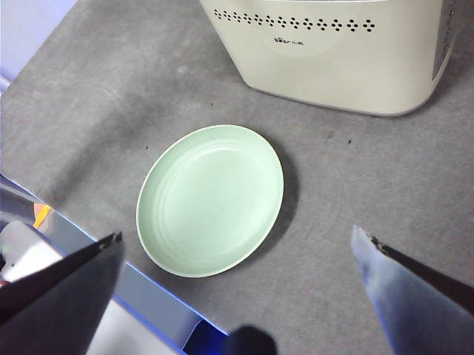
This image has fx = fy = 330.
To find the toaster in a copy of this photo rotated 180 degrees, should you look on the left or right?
left
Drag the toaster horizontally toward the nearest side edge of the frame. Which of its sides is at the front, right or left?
right
